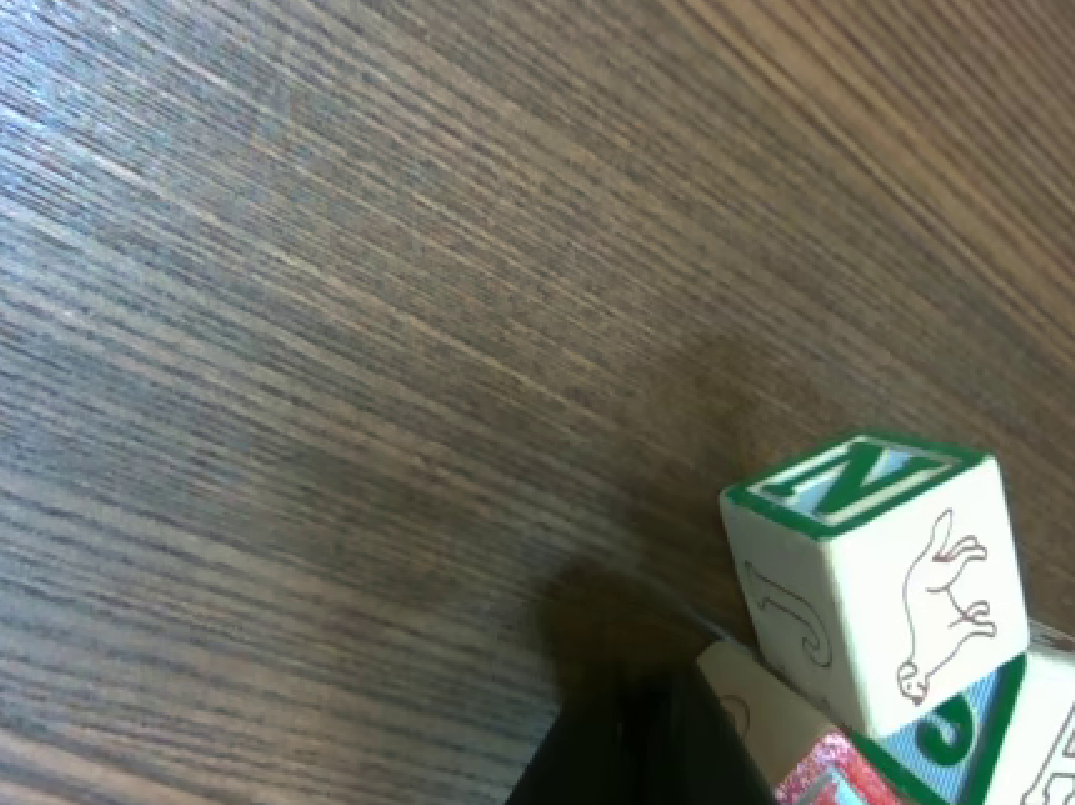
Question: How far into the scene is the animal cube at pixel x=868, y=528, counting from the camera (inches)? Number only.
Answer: 4.0

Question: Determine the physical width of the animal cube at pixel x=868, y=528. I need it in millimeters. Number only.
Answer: 39

